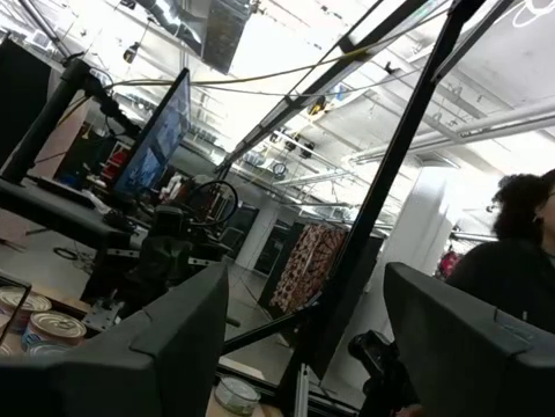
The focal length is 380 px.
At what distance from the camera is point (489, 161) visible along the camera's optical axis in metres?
3.673

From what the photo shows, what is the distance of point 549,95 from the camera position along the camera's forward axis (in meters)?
2.665

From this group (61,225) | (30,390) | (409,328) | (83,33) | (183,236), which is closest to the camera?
(30,390)

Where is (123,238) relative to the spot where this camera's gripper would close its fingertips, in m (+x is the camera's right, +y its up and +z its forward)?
(-0.421, -0.059, 0.882)

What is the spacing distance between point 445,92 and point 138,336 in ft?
11.166

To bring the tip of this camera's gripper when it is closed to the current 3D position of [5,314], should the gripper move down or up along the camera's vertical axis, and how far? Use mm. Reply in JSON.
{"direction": "down", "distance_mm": 151}

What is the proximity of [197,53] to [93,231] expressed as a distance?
3927mm

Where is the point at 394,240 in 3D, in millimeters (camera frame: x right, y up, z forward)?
(1217, -331, 3898)

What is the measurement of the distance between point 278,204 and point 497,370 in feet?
18.790

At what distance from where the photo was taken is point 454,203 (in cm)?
386.4

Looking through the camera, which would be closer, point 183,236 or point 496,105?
point 183,236

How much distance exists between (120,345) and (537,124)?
3247 millimetres

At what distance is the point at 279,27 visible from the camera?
11.023 feet

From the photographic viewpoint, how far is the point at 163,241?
1.864ft

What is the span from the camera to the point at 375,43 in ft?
7.575

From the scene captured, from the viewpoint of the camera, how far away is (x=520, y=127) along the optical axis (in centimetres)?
277.9

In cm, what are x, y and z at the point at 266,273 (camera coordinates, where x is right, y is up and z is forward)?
(-16.8, -98.3, 563.0)

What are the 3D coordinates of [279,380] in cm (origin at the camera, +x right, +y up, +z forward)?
(0.4, -39.6, 85.6)

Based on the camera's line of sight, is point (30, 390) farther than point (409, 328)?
No

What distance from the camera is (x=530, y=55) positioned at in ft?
8.104

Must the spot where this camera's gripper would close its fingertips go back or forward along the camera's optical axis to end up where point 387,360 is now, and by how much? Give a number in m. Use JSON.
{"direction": "forward", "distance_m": 0.718}

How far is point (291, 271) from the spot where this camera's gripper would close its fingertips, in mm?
5470

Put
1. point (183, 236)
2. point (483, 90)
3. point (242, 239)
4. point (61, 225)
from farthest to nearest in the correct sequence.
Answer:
point (242, 239) → point (483, 90) → point (61, 225) → point (183, 236)

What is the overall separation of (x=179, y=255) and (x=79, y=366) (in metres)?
0.553

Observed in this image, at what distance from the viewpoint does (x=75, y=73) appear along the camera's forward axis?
1.060 metres

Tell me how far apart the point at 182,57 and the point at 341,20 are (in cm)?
254.0

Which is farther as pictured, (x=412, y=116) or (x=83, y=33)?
(x=83, y=33)
